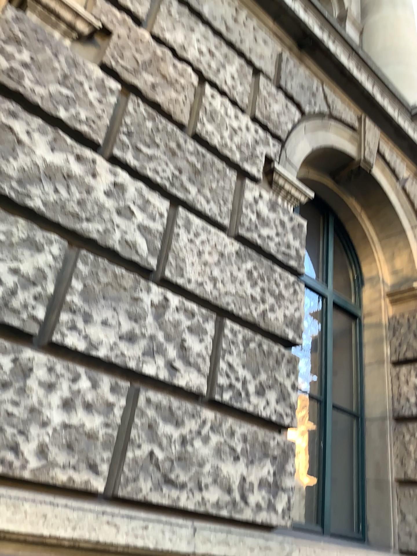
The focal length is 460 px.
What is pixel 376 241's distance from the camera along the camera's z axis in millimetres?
4742

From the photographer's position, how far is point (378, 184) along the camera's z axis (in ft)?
15.1

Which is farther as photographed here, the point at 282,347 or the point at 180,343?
the point at 282,347

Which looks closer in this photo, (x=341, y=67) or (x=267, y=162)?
(x=267, y=162)

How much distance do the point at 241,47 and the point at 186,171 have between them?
1406mm

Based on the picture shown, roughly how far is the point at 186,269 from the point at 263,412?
0.89 meters

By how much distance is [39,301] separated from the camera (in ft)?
6.15

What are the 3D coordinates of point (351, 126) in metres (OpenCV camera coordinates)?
(1.39, -1.41, 4.45)

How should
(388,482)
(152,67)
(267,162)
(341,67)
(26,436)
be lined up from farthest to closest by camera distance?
(341,67)
(388,482)
(267,162)
(152,67)
(26,436)

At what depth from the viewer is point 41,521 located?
161 cm

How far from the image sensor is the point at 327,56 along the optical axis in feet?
13.9

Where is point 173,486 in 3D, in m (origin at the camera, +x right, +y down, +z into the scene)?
(-0.15, 0.95, 2.05)

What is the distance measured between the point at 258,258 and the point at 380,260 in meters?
2.35

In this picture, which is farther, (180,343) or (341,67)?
(341,67)

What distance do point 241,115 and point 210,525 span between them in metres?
2.54

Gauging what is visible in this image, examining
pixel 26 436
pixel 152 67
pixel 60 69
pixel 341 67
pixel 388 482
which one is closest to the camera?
pixel 26 436

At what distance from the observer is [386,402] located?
407cm

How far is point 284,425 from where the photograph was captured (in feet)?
8.61

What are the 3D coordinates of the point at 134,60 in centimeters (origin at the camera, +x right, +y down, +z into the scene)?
(-43, -123, 269)

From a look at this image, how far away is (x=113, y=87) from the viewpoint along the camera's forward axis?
2496 millimetres

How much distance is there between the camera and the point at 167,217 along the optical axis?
2482 mm

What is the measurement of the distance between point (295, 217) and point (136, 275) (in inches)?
61.6

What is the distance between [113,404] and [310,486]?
2159mm
